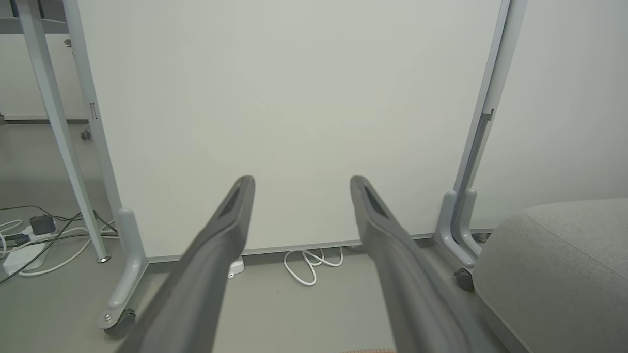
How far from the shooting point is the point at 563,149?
32.64 inches

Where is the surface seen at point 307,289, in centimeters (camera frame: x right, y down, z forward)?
(-2.0, 32.8, 74.2)

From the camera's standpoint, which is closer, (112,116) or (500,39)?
(112,116)

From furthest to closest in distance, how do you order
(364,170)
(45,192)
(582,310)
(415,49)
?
1. (45,192)
2. (364,170)
3. (415,49)
4. (582,310)

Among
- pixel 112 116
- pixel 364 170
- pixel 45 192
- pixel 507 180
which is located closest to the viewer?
pixel 112 116

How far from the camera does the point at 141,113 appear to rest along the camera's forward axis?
559mm

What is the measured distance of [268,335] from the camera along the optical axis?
61.6 cm

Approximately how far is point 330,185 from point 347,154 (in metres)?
0.104

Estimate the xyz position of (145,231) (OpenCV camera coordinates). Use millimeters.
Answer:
(-463, 152, 684)

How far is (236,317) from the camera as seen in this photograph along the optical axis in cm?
65.3

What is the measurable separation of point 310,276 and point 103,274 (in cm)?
63.5

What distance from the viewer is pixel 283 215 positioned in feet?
2.432

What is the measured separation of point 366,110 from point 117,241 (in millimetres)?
970

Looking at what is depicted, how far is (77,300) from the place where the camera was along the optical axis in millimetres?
663

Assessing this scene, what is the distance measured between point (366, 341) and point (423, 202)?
0.438 m

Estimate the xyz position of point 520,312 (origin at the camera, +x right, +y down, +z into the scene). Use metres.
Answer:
(0.408, 0.269, 0.494)

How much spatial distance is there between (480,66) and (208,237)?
0.822 meters

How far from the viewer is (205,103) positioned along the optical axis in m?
0.576

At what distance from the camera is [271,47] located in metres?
0.553

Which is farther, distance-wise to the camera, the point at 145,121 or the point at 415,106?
the point at 415,106

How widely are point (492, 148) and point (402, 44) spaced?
45.2cm

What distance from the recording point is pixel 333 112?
2.105ft

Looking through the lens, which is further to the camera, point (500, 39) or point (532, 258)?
point (500, 39)
